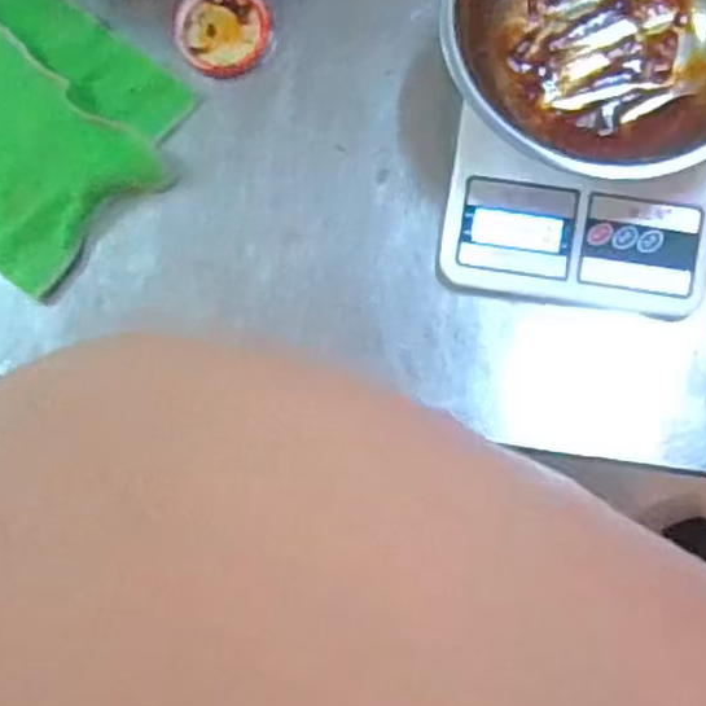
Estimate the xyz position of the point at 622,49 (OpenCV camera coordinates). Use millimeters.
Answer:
(161, -181, 502)

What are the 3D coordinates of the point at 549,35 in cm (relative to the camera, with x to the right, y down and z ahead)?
(11.8, -19.1, 50.7)

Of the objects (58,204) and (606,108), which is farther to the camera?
(58,204)

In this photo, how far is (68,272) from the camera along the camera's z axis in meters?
0.552

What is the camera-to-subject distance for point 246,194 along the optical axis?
55.3 centimetres

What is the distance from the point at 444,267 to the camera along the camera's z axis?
1.722ft

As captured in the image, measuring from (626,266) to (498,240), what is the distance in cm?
7.8

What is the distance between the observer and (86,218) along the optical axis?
1.811 ft

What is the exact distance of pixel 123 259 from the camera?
55.4 centimetres

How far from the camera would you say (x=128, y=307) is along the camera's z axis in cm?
54.8

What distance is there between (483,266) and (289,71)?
0.599 feet

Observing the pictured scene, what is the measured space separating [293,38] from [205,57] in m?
0.059

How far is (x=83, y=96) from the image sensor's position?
55.9cm

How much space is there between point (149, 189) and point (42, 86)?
0.320 ft

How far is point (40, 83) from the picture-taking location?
0.560 metres

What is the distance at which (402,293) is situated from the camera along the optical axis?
0.536 metres

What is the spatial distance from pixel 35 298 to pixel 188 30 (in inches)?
7.90

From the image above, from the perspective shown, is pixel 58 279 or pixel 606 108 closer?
pixel 606 108

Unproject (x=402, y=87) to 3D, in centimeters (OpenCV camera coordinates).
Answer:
(3.2, -17.0, 54.7)
